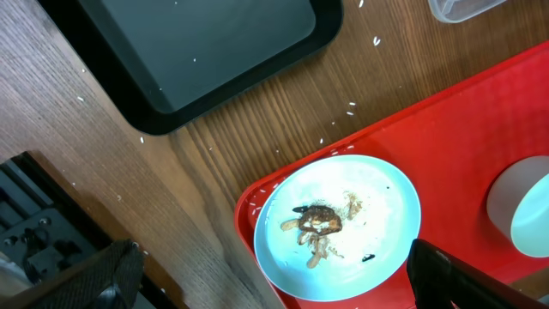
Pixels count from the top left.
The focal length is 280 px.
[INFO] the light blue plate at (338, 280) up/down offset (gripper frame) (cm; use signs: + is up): -21.2
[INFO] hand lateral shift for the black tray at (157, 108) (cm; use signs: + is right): -10.6
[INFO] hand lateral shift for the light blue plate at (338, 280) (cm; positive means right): 7.7
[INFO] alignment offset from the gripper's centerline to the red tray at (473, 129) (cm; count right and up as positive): (21.7, -3.5)
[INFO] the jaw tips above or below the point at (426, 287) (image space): above
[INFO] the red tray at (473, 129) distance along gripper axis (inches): 8.4
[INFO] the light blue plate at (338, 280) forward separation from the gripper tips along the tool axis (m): 0.165
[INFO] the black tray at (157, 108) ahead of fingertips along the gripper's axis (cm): 17.3
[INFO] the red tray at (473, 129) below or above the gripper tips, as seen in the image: above
